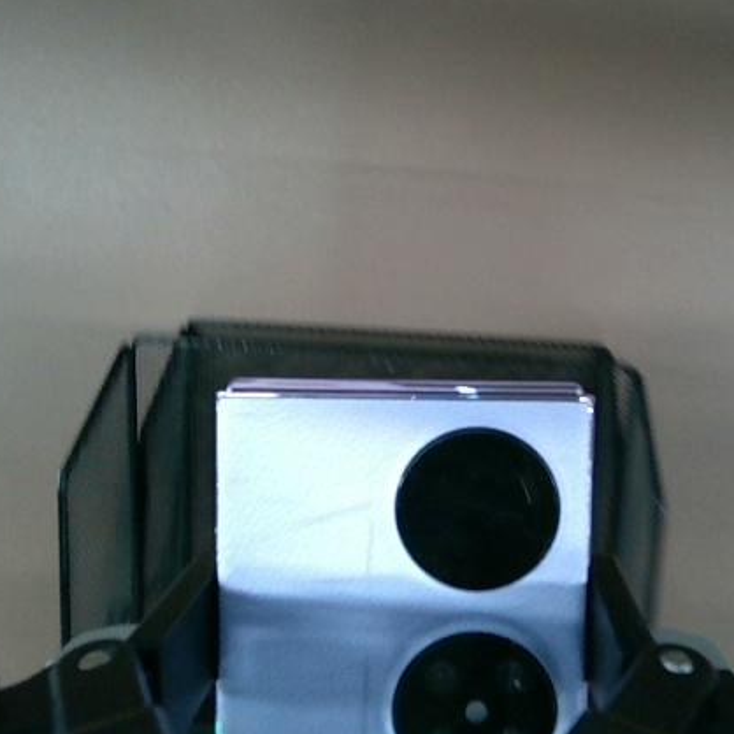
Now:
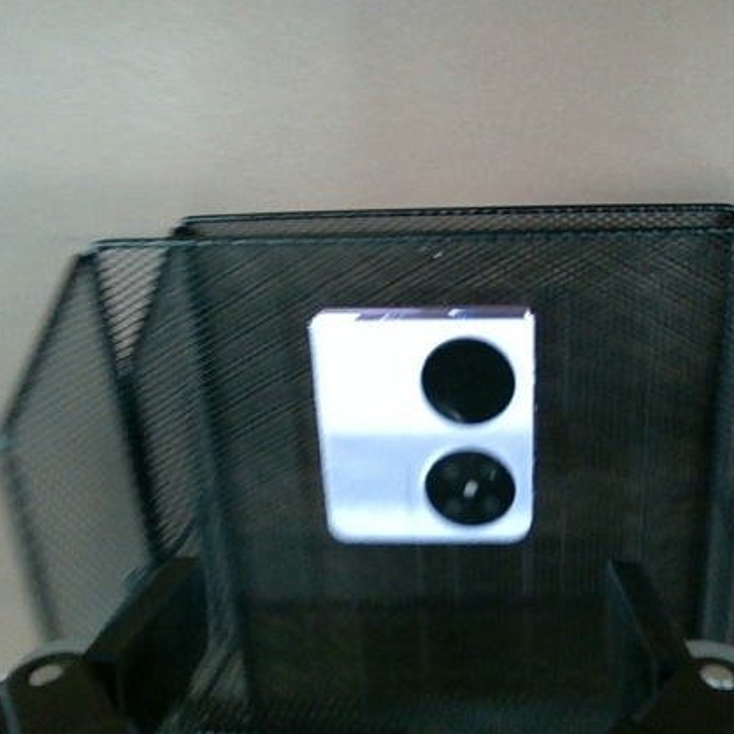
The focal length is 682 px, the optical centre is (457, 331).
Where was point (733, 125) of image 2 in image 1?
[606, 290]
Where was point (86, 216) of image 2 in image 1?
[108, 312]
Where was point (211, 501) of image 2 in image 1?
[176, 554]
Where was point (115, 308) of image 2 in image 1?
[140, 386]
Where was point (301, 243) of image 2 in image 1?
[280, 348]
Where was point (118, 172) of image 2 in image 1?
[140, 281]
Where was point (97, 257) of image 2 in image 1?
[134, 346]
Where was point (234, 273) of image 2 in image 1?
[223, 366]
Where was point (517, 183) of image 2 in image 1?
[449, 318]
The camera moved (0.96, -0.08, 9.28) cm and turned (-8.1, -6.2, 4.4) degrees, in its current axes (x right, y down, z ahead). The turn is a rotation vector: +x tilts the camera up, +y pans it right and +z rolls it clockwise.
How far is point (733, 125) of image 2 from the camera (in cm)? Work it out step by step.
Same point in image 1: (606, 290)
Lens distortion: small
Without the rotation = (606, 290) rotated by (8.1, 6.2, -4.4) degrees = (682, 174)
Disparity in x = 682 - 733 = -51 px
Pixels from centre = 682 - 457 = 225 px
Depth = (focal length × move right - pixels from centre × move ahead) / disparity = (682 × 0.96 - 225 × 9.28) / (-51) = (654.72 - 2088) / (-51) = -1433.28 / (-51) = 28.1 cm
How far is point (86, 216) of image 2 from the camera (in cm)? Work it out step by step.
Same point in image 1: (108, 312)
Lens distortion: small
Without the rotation = (108, 312) rotated by (8.1, 6.2, -4.4) degrees = (189, 241)
Disparity in x = 189 - 86 = 103 px
Pixels from centre = 189 - 457 = -268 px
Depth = (focal length × move right - pixels from centre × move ahead) / disparity = (682 × 0.96 - (-268) × 9.28) / 103 = (654.72 - (-2487.04)) / 103 = 3141.76 / 103 = 30.5 cm
